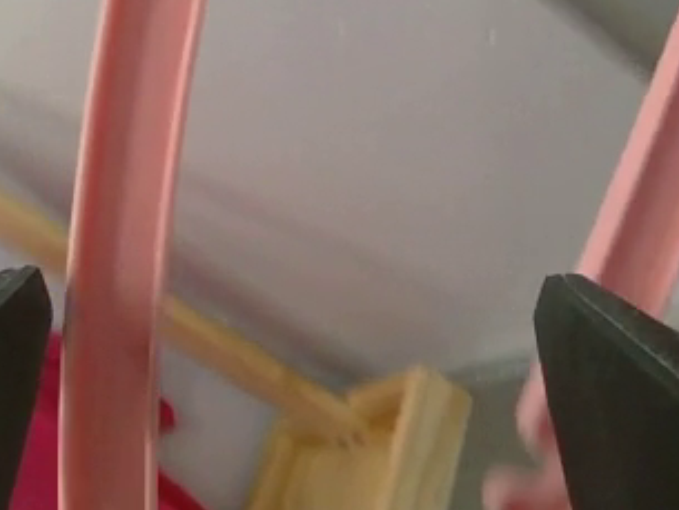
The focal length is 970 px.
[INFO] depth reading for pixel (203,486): 90 centimetres
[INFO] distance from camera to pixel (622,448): 12 centimetres
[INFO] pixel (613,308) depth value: 13 centimetres
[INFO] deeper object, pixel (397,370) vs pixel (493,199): pixel (397,370)
